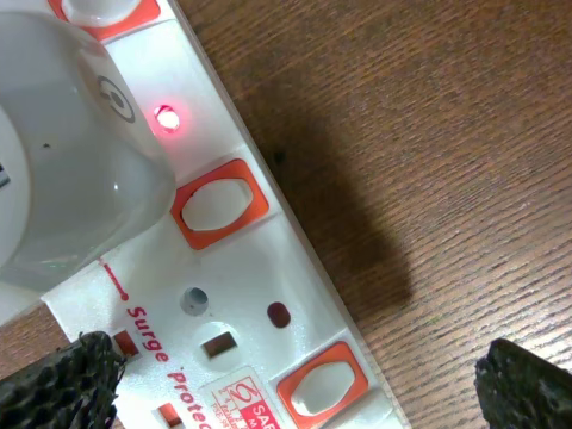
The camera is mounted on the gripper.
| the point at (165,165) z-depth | 85 millimetres |
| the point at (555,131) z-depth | 108 millimetres |
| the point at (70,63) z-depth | 68 millimetres |
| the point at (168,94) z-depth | 95 millimetres |
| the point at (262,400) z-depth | 101 millimetres |
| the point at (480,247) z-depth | 114 millimetres |
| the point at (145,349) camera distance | 103 millimetres |
